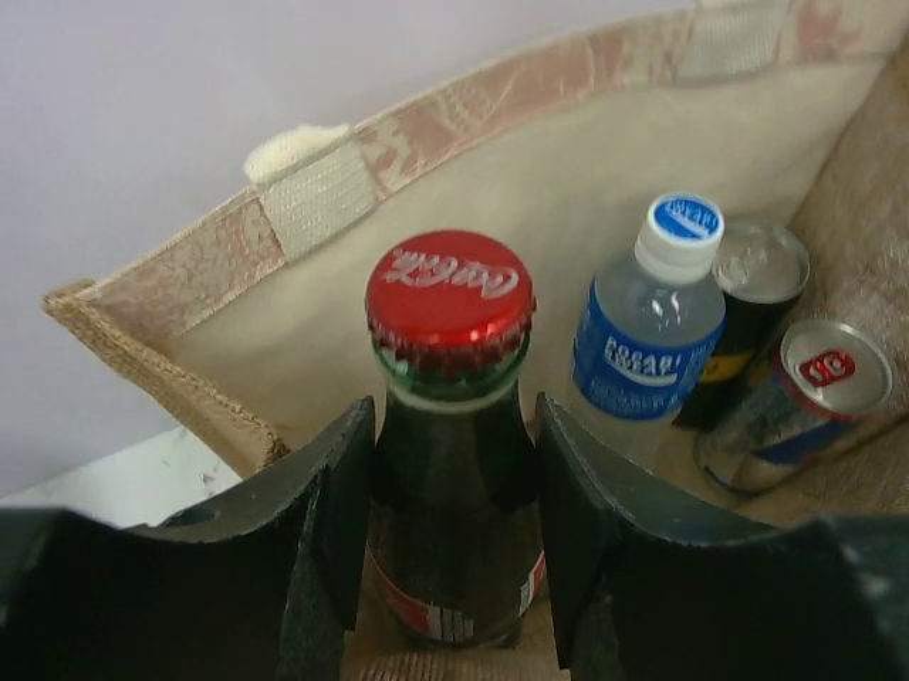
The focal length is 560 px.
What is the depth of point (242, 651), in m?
0.064
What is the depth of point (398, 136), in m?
0.193
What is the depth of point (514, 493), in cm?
12.2
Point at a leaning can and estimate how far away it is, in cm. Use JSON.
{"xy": [831, 371], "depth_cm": 25.8}
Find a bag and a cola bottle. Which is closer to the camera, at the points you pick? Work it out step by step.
Bag: at (185, 270), depth: about 17.7 cm
Cola bottle: at (450, 481), depth: about 11.4 cm
Depths: 11.4 < 17.7
Closer: cola bottle
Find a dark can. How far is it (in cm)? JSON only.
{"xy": [760, 270], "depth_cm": 27.5}
